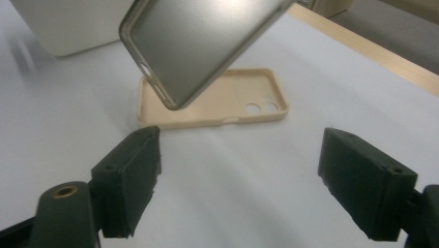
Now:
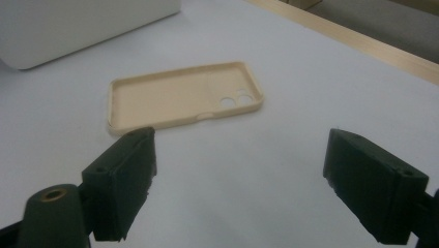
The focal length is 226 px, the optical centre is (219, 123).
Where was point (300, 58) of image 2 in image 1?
[327, 71]
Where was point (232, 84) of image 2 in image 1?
[258, 90]
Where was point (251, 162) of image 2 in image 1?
[273, 170]
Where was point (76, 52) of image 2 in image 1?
[109, 44]
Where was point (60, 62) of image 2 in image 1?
[94, 53]
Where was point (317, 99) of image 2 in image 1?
[342, 114]
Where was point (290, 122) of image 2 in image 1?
[313, 134]
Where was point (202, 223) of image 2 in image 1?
[223, 225]
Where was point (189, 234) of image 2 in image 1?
[210, 233]
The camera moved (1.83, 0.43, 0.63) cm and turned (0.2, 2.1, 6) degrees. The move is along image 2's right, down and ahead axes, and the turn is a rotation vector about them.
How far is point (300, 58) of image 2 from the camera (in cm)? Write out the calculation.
In image 1: (327, 71)
Lens distortion: small
With the camera's turn undone = (327, 71) rotated by (-0.2, -2.1, -6) degrees = (311, 62)
Disparity in x = 311 - 300 = 11 px
Pixels from centre = 311 - 219 = 92 px
Depth = (focal length × move right - pixels from centre × move ahead) / disparity = (226 × 1.83 - 92 × 0.63) / 11 = (413.58 - 57.96) / 11 = 355.62 / 11 = 32.3 cm
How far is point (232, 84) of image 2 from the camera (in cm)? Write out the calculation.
In image 1: (258, 90)
Lens distortion: small
With the camera's turn undone = (258, 90) rotated by (-0.2, -2.1, -6) degrees = (246, 88)
Disparity in x = 246 - 232 = 14 px
Pixels from centre = 246 - 219 = 27 px
Depth = (focal length × move right - pixels from centre × move ahead) / disparity = (226 × 1.83 - 27 × 0.63) / 14 = (413.58 - 17.01) / 14 = 396.57 / 14 = 28.3 cm
